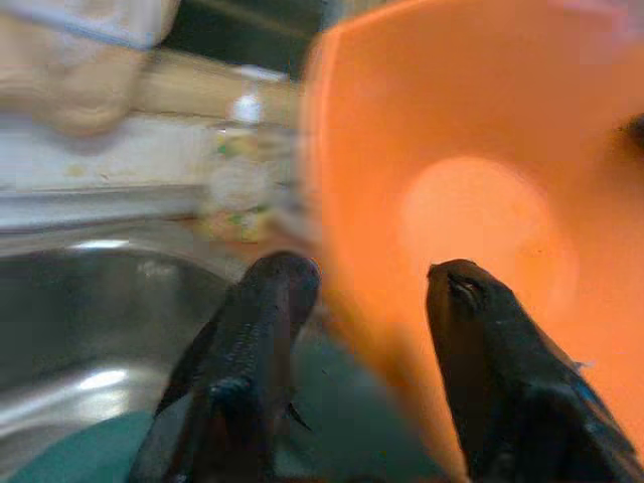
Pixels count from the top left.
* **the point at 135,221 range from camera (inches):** 17
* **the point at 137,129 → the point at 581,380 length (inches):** 19
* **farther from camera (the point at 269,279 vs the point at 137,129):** point at 137,129
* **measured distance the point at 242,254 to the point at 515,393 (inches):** 15
